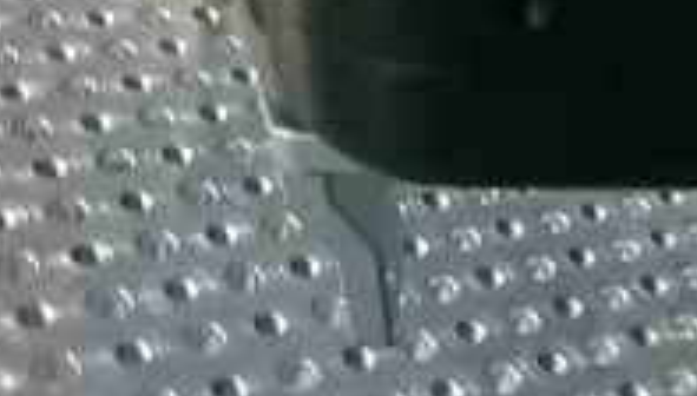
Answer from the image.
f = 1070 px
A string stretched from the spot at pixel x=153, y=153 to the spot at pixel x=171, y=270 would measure 3.8 cm.
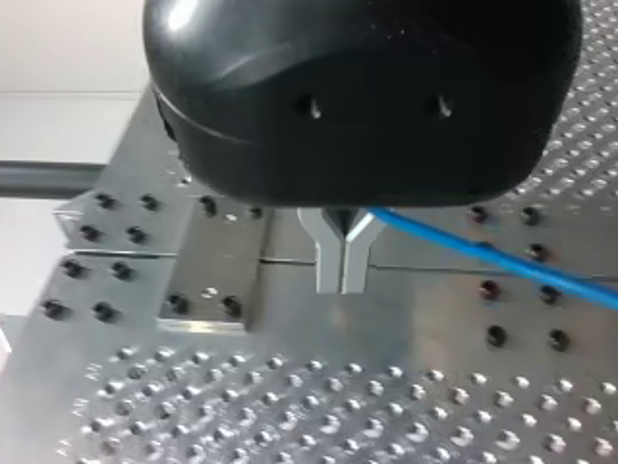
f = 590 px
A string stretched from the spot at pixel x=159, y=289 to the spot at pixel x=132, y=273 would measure 2.3 cm.
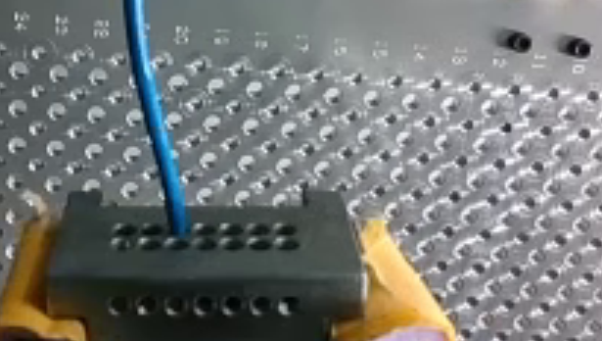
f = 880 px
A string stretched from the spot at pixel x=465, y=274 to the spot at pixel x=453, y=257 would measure 1.3 cm.
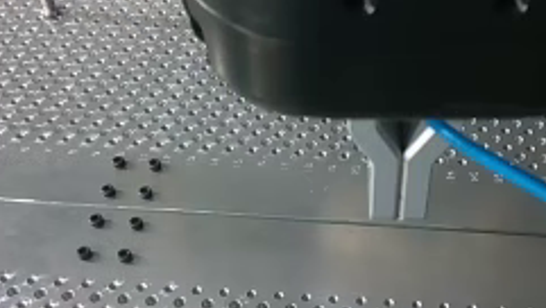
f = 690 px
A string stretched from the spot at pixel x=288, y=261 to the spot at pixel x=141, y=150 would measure 17.1 cm.
